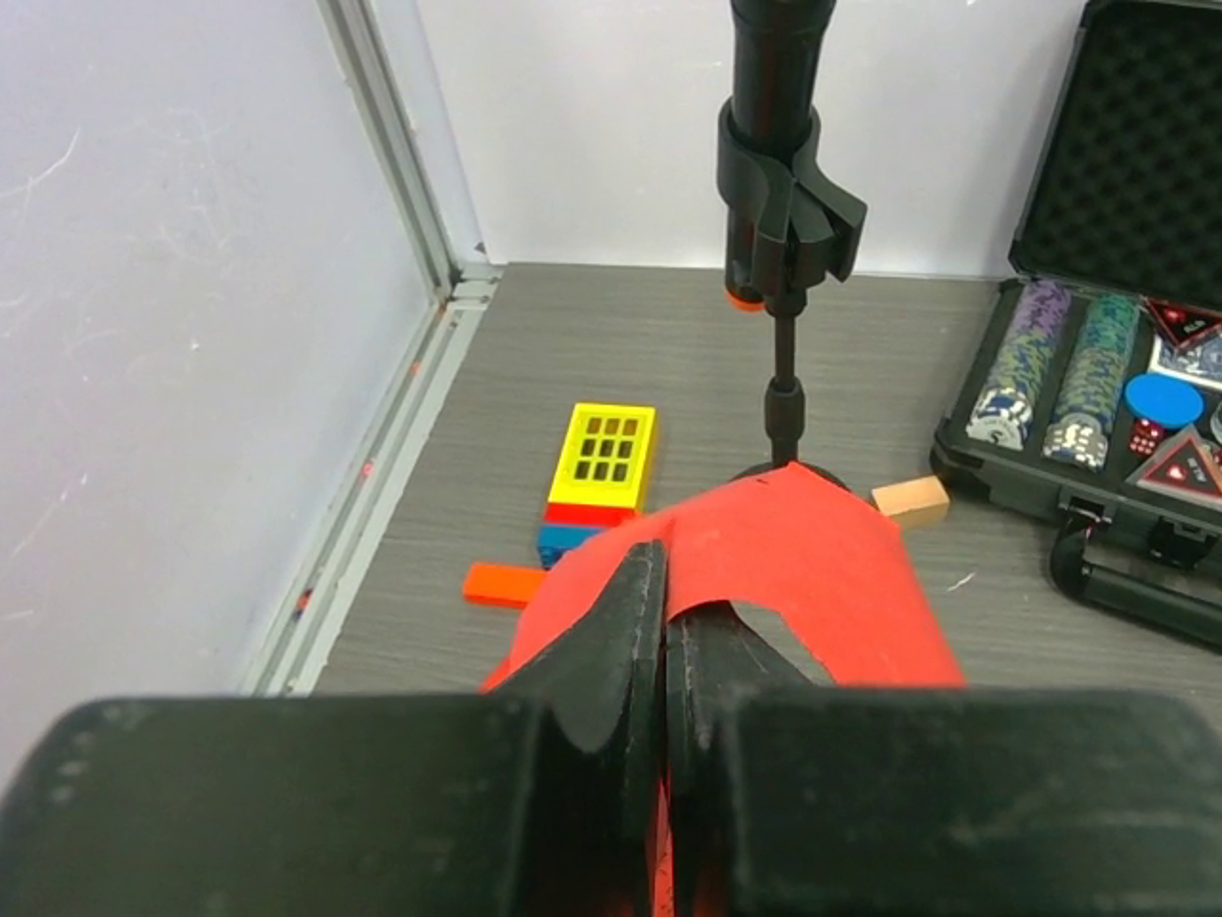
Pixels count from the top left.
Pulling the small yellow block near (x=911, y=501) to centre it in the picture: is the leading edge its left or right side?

left

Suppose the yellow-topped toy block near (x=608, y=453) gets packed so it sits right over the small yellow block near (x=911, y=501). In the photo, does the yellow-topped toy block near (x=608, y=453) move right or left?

right

